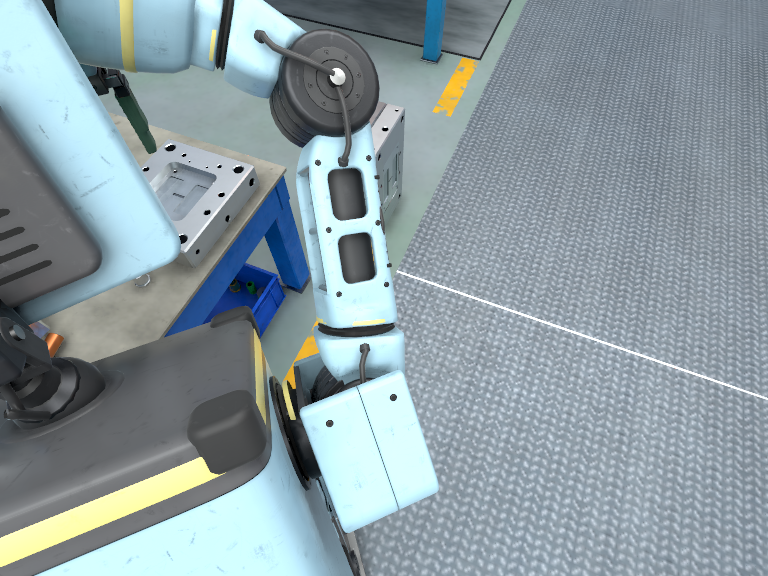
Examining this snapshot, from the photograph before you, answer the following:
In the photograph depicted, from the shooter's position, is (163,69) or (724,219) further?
(724,219)

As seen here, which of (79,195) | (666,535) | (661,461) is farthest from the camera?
(661,461)

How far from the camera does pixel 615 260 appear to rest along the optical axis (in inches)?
67.04

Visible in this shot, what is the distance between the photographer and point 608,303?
1.605 m

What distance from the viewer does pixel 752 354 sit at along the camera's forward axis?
149.8cm

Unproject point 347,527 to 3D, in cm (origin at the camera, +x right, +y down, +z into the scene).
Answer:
(-3.5, 22.8, 41.5)

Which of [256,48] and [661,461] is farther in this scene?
[661,461]

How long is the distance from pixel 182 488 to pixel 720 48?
3287 millimetres

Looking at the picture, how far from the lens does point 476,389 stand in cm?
144.2

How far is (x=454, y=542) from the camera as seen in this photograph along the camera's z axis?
1217mm

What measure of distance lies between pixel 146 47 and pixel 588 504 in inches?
57.39

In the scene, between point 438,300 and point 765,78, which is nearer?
point 438,300

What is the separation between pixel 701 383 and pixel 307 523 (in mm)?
1547

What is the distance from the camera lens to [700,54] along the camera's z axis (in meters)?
2.405

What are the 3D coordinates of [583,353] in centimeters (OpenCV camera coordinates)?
(68.9, 22.6, 150.4)

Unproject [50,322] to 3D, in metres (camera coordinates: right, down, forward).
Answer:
(-0.741, 0.077, 0.967)

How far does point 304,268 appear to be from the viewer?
1602 mm

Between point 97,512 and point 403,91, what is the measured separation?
2.311 m

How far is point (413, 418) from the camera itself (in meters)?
0.418

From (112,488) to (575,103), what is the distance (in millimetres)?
2466

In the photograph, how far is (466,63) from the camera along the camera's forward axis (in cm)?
238.1

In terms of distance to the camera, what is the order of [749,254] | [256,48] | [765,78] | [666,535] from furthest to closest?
[765,78]
[749,254]
[666,535]
[256,48]

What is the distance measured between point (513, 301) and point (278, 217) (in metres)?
0.893
